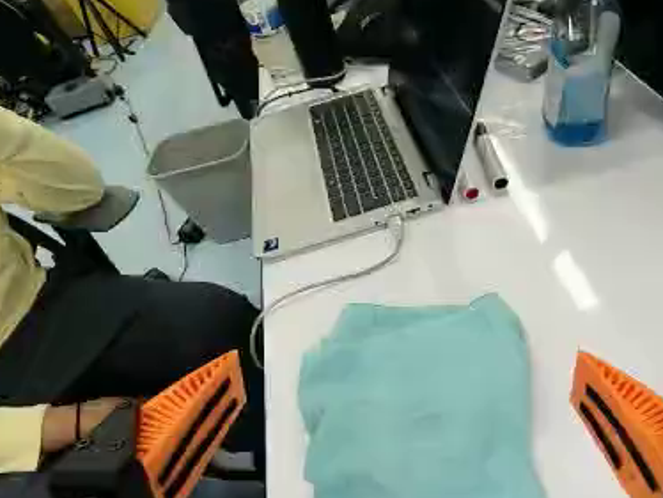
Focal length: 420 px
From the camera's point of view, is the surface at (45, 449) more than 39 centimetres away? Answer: yes
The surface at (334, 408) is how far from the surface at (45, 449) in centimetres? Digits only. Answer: 51.1
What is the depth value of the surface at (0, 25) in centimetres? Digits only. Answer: 294.6
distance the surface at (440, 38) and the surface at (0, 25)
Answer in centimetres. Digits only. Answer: 343.5
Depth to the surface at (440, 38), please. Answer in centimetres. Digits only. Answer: 46.3
